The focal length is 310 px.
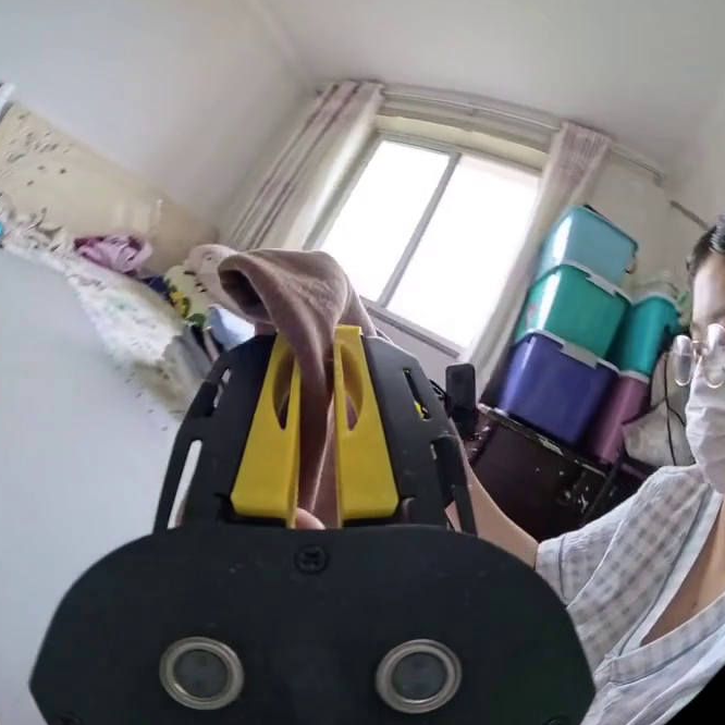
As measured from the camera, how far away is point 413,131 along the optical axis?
6.598ft

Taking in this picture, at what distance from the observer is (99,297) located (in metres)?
0.90

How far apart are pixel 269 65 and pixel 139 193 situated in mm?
1566

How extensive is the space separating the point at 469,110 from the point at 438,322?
5.437 ft

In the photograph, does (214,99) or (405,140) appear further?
(405,140)

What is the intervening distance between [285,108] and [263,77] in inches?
15.41

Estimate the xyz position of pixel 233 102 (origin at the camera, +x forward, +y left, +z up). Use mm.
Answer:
(1667, 961, 2011)

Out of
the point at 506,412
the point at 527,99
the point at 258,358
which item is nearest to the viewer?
the point at 258,358

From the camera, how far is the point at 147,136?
1.30 meters

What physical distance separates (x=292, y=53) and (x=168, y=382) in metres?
2.95

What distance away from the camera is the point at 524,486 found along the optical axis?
106.6 centimetres

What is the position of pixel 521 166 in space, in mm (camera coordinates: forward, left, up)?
(1771, -1219, 1359)

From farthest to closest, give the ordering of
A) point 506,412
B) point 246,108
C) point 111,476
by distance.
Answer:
point 246,108 → point 506,412 → point 111,476

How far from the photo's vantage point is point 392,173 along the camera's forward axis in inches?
83.96

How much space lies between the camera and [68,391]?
0.39 metres

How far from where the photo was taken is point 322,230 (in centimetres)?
218.7

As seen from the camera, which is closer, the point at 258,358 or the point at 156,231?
the point at 258,358

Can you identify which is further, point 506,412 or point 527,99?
point 527,99

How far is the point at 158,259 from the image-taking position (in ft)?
5.98

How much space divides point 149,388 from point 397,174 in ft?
7.53

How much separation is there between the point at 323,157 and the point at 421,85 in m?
1.05

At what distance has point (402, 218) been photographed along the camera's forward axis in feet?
6.82

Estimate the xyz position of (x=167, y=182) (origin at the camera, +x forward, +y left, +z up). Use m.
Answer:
(1.636, 1.391, 1.271)
